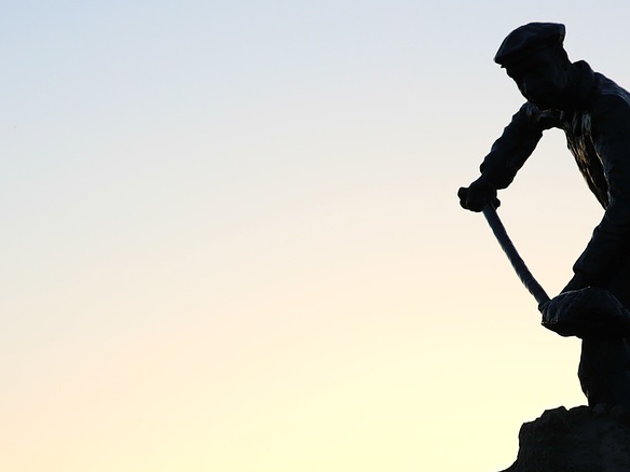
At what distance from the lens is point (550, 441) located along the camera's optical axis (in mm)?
6993

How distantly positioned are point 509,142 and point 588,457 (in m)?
2.24

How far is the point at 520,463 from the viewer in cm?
709

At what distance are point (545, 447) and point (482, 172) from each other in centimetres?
200

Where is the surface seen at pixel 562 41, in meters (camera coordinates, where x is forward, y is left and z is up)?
(7.69, -1.33, 1.05)

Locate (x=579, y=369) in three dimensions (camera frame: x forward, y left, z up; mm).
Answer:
(7507, -1398, -703)

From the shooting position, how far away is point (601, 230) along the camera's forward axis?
7397 mm

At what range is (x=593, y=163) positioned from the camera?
304 inches

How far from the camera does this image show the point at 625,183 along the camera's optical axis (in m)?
7.33

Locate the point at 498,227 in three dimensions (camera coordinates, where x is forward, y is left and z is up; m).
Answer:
(8.18, -1.06, 0.05)

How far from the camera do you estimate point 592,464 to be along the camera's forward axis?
22.6 feet

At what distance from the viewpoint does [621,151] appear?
7404mm

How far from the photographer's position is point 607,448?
6.95 m

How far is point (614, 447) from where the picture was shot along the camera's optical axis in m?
6.96
